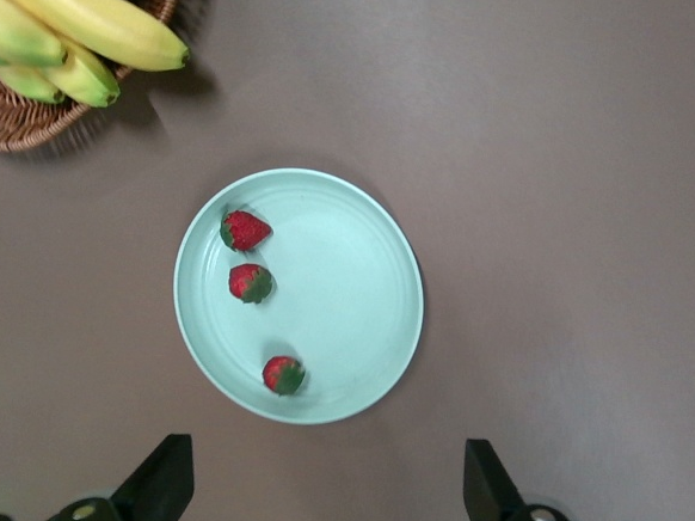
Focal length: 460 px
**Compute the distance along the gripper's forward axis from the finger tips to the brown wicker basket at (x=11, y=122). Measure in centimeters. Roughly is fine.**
23cm more.

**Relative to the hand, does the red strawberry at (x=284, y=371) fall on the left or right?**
For the red strawberry at (x=284, y=371), it's left.

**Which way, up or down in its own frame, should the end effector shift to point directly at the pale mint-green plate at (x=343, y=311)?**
It's up.

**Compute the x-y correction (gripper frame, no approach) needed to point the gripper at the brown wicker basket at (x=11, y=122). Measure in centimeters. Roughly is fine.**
Move 28cm left and 18cm up.

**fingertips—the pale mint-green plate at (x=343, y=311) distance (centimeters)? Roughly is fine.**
About 21cm.

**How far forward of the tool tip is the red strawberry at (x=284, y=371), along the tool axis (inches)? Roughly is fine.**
I'd say 8in.

